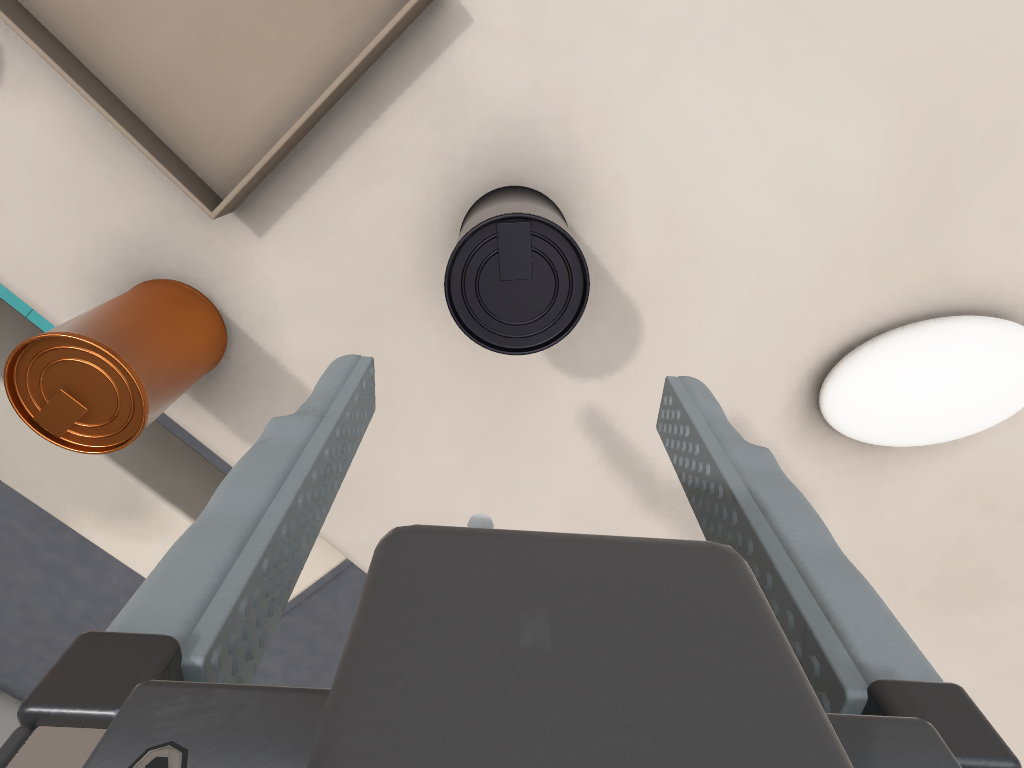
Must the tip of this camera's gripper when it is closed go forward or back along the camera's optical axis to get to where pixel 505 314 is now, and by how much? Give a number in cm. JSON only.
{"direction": "forward", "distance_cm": 9.1}

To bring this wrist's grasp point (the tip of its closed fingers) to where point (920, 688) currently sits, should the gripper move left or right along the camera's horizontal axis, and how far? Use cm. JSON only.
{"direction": "right", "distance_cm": 4.9}

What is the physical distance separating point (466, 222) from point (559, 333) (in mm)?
75

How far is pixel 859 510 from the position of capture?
1.356 ft

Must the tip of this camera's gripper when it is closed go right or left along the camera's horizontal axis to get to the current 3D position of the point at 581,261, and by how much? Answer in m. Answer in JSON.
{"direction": "right", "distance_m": 0.027}

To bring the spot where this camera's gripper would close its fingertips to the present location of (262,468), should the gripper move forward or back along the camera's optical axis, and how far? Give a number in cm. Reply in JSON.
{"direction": "back", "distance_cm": 5.9}

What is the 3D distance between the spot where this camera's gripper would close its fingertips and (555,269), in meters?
0.098

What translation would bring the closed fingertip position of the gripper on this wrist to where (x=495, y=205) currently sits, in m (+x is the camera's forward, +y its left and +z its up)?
(0.102, 0.009, 0.084)

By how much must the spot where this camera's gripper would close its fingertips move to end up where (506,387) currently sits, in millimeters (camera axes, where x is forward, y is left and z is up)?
(202, 5, 0)

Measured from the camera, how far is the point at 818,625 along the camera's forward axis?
0.281 feet

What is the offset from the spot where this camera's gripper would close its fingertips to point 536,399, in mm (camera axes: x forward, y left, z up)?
(205, -14, -7)

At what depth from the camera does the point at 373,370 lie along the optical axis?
16.1 centimetres

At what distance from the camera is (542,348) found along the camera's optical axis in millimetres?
262

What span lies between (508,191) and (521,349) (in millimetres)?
91

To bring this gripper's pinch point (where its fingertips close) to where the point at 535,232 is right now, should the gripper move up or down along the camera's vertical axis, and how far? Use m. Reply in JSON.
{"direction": "up", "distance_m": 0.065}

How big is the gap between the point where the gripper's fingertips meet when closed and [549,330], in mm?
99

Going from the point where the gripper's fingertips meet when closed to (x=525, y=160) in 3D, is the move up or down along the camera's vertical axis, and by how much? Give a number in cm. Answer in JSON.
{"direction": "up", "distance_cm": 12.0}

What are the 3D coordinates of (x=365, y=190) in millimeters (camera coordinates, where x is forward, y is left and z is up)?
(319, 79, 104)

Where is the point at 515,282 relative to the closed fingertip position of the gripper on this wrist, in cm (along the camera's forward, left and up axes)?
(8.5, 0.0, 4.6)

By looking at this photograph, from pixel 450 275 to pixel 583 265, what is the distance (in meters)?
0.056
